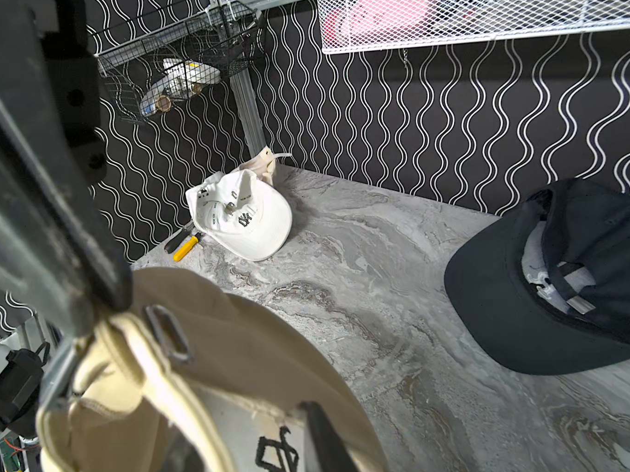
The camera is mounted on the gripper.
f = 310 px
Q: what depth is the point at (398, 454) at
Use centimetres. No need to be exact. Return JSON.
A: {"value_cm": 37}
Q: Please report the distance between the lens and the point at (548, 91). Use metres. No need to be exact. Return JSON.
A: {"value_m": 0.54}
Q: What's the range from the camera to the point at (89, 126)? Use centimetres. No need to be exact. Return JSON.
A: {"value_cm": 11}
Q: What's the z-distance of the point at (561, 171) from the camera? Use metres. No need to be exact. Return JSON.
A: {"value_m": 0.58}
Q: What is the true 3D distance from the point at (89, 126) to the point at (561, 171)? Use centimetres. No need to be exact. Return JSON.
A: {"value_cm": 67}
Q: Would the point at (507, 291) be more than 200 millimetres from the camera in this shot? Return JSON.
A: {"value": true}
